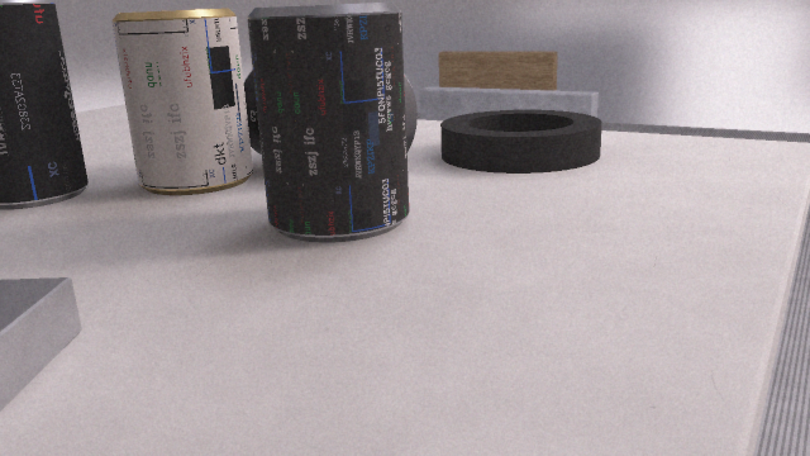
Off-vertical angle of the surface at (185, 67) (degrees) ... 0
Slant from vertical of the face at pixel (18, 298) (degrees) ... 90
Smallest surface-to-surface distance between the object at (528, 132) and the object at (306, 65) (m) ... 0.095
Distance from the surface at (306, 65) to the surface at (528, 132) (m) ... 0.198
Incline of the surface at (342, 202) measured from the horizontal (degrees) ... 90
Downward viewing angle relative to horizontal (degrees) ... 18
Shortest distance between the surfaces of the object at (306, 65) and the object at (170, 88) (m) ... 0.071
